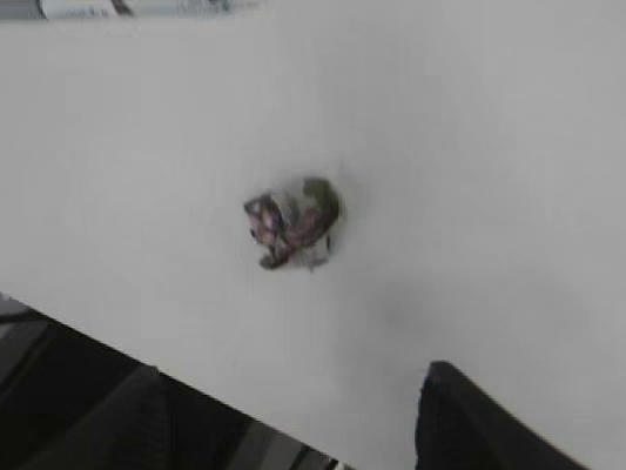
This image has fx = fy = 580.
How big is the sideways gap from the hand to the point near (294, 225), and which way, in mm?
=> Roughly 5mm to the right.
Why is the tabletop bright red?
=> It isn't red; it's whitish grey.
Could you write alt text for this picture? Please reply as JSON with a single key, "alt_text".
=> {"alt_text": "Blurry view from above of a small, multicoloured crumpled-looking object on a pale surface, with dark gripper fingers at the bottom edge."}
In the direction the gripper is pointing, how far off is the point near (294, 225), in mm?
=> Approximately 140mm.
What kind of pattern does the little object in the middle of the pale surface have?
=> It has an irregular, blotchy mix of dark, pinkish, greenish and pale patches.
